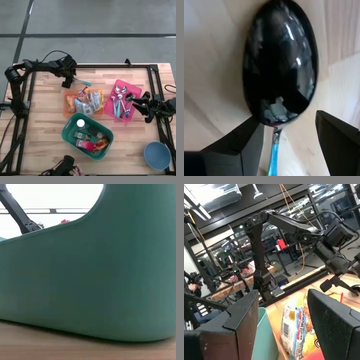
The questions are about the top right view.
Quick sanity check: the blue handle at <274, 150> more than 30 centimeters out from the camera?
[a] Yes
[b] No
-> [b] No
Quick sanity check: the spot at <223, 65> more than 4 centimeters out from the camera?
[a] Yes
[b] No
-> [a] Yes
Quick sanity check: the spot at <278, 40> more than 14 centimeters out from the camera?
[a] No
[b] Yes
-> [a] No
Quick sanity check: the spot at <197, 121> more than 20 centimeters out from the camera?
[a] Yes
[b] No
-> [b] No
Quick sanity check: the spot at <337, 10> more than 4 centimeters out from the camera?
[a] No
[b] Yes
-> [b] Yes
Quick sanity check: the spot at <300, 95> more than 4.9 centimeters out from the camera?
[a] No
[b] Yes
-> [b] Yes
